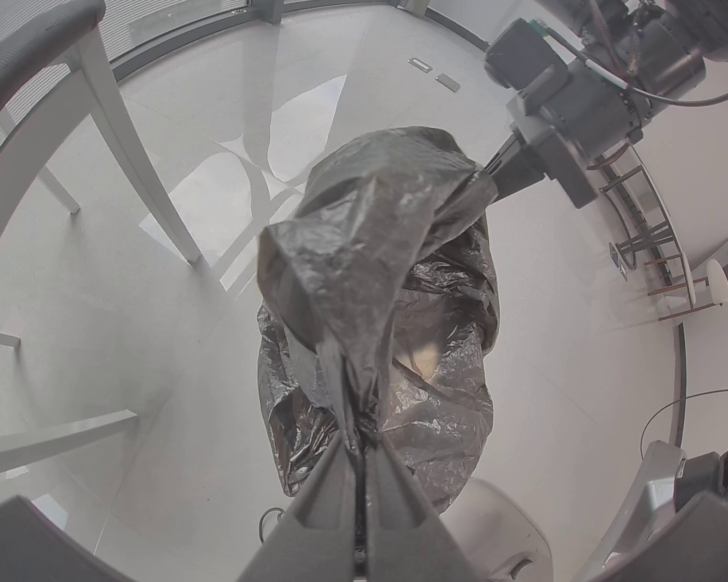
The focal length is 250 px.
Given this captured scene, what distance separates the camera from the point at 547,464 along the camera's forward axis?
579 millimetres

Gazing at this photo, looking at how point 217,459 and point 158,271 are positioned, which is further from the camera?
point 158,271

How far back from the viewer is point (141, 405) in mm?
318

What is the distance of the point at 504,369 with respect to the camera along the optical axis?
2.013 feet

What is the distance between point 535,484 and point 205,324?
3.239ft

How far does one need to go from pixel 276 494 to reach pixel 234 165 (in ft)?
2.35

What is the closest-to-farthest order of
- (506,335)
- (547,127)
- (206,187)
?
(547,127) → (206,187) → (506,335)

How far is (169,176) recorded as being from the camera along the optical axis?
467mm

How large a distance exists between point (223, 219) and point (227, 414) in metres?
0.39

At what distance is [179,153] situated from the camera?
0.49m

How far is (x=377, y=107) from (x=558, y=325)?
0.99 metres

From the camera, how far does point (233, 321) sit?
0.43 m

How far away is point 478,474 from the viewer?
49.7 cm

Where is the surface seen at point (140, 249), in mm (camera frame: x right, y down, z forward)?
(-463, -93, 402)

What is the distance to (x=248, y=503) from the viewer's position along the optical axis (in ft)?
1.08

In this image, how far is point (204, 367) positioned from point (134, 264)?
0.27 m

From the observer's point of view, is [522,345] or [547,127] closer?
[547,127]

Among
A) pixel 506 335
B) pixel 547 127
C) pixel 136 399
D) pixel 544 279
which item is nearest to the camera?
pixel 547 127

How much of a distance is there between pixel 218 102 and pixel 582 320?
1.51 meters

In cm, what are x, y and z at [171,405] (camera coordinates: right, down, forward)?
(-33.8, 19.9, 34.0)

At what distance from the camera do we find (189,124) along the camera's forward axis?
0.52 m

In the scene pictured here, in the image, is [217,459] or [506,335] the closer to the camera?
[217,459]

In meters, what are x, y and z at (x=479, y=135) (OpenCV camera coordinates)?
(0.492, -0.663, 0.911)
